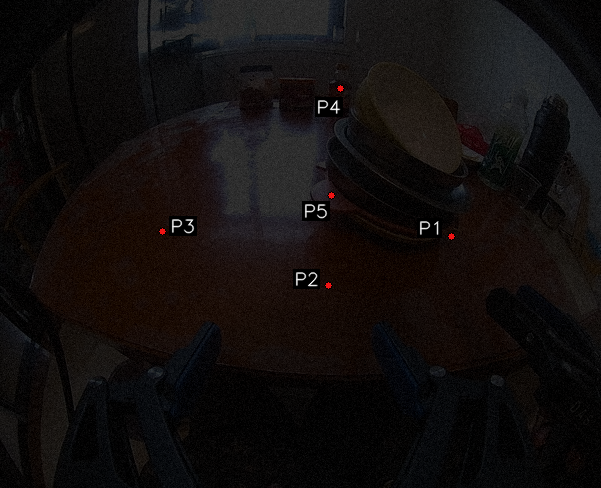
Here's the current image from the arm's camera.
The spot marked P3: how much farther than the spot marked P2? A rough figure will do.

Around 1 inch deeper.

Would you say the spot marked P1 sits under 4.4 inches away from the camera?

No.

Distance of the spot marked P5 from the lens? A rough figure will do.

About 7 inches from the camera.

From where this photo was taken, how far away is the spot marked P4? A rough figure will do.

It's roughly 19 inches from the lens.

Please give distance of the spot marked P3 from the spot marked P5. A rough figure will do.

Close to 6 inches.

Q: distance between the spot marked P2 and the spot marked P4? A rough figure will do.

Approximately 23 inches.

